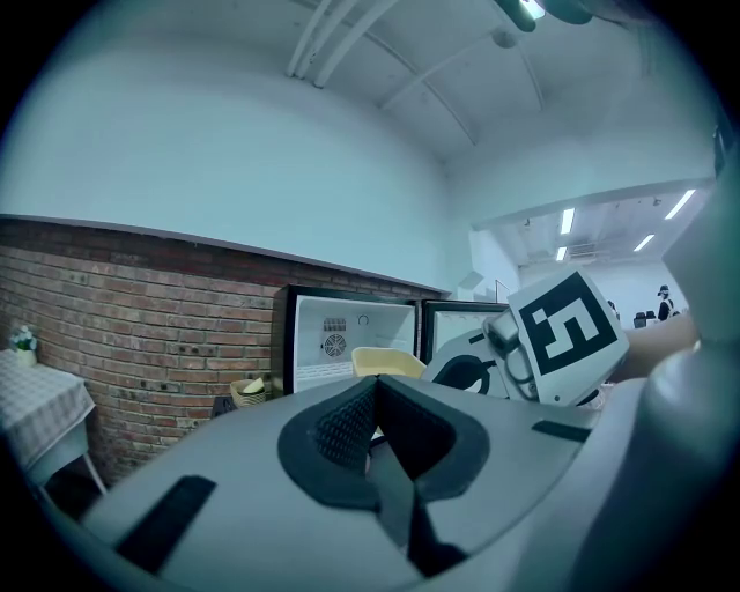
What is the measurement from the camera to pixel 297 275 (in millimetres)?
884

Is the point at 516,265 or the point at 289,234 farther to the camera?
the point at 516,265

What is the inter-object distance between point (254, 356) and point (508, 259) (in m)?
5.226

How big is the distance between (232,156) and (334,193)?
1.855ft

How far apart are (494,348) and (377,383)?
0.365ft

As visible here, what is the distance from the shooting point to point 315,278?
0.946 meters

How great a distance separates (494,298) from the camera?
259.4 centimetres

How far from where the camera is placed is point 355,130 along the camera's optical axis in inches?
40.72

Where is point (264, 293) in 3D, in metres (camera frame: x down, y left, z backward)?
(0.010, 0.525, -0.770)

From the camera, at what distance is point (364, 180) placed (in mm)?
1060

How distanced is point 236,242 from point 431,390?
82.3 cm

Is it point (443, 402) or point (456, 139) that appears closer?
point (443, 402)

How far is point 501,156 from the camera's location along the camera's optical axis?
4.408ft

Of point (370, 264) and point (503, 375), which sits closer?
point (503, 375)

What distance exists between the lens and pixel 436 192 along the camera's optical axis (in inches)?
65.84

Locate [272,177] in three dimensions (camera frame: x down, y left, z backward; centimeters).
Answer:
(-55.3, 48.4, -69.1)

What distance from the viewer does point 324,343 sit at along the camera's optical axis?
59.7cm

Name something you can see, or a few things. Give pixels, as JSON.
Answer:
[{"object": "container", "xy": [387, 361]}]
